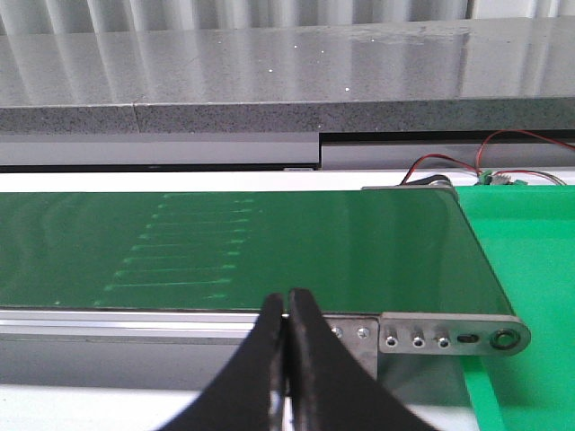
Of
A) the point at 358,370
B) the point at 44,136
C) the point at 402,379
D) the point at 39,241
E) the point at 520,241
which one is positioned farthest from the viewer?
the point at 44,136

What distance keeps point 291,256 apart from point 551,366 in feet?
0.603

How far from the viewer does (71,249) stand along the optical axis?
1.064 ft

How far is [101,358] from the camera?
11.46 inches

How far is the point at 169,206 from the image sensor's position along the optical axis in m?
0.372

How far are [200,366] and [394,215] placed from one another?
0.584 ft

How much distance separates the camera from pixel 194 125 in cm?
54.9

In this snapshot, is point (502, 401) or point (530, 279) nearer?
point (502, 401)

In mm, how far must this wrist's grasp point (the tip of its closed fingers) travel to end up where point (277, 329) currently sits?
26

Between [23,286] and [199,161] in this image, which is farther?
[199,161]

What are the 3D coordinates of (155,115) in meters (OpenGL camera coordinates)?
(-0.159, 0.111, -0.548)

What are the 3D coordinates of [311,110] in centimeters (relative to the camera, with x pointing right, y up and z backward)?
(3.2, 11.1, -52.3)

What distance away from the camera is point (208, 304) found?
268mm

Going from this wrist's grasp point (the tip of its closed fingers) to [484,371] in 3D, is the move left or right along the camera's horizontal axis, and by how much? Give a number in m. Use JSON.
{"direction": "right", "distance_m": 0.113}

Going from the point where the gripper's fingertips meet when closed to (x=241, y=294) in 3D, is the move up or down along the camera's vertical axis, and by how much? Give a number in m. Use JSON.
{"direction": "down", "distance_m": 0.023}

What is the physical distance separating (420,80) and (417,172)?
4.65 inches

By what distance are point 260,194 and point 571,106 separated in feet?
1.197

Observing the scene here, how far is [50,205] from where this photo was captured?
0.382m

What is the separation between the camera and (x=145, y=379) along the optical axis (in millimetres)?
296

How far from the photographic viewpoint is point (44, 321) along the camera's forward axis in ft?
0.897

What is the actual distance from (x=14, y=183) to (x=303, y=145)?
1.255 ft

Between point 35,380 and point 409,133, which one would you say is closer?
point 35,380

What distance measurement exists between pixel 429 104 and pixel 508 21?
0.527 metres

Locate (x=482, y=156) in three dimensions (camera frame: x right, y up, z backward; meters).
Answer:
(0.243, 0.060, -0.549)

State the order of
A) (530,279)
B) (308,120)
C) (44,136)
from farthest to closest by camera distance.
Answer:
(44,136)
(308,120)
(530,279)

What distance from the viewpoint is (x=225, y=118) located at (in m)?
0.541

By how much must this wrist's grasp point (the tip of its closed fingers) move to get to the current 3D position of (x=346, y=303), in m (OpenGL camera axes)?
(0.034, -0.026, -0.146)
